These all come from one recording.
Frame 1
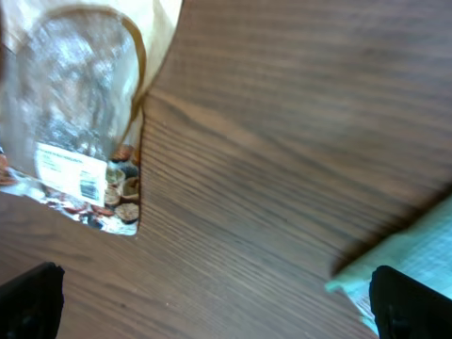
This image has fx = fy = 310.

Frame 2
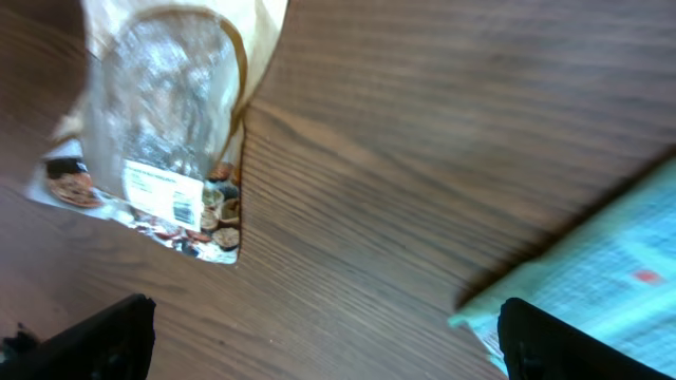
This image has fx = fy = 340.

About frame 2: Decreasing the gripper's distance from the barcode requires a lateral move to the left.
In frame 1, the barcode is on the left.
